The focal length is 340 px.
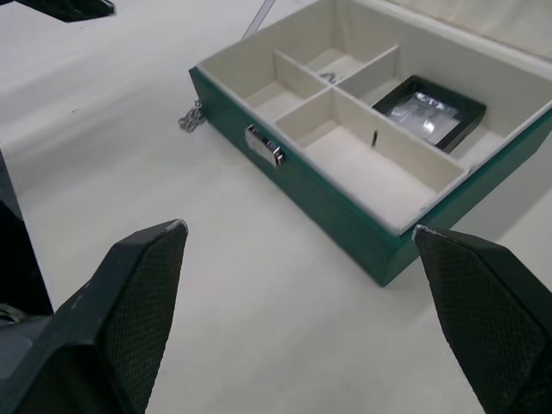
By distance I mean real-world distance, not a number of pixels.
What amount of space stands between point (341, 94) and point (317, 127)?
3.5 cm

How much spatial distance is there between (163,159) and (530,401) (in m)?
0.29

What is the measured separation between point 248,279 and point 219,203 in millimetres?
70

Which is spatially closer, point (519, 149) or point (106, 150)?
point (519, 149)

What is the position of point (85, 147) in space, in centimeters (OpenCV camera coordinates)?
(-18.4, -5.7, 32.7)

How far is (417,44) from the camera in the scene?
0.27m

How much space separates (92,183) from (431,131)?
29.0cm

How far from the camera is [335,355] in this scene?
195mm

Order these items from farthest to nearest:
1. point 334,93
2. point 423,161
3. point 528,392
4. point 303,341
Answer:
point 334,93 > point 423,161 > point 303,341 > point 528,392

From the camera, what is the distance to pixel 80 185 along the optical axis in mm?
298

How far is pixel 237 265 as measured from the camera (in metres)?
0.23

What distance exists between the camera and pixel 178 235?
9.3 centimetres

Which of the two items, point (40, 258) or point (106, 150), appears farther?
point (106, 150)

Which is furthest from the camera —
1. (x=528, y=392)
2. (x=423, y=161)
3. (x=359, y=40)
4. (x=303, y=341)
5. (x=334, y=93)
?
(x=359, y=40)

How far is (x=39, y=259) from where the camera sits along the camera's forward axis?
25.5cm

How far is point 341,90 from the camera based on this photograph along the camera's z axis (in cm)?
28.2

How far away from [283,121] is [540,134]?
176 millimetres

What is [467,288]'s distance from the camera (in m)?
0.08

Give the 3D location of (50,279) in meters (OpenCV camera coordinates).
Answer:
(-0.164, 0.053, 0.245)

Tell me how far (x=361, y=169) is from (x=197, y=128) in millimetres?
160

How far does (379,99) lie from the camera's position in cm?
27.8

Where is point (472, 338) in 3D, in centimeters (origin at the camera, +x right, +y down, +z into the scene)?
(4.6, 3.0, 7.6)

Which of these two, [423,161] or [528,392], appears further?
[423,161]
